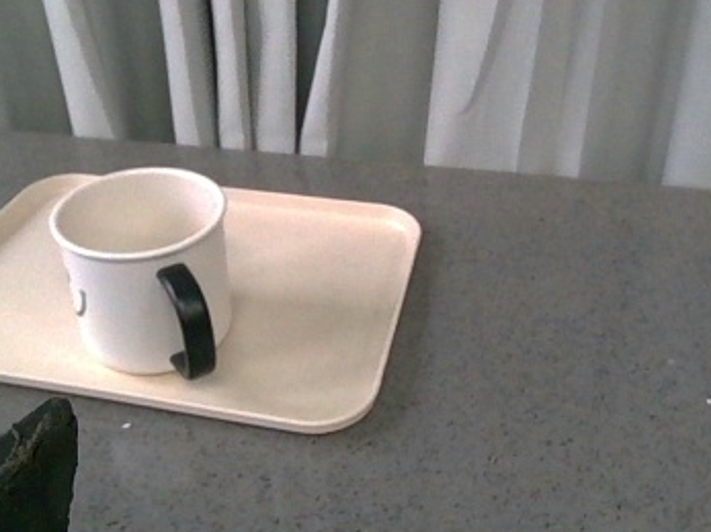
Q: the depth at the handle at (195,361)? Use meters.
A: about 0.426 meters
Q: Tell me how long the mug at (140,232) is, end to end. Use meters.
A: about 0.121 meters
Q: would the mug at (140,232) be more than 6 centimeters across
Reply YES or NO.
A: YES
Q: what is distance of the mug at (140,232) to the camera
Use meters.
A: about 0.494 meters
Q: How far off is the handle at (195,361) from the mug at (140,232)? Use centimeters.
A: about 10.7 centimeters
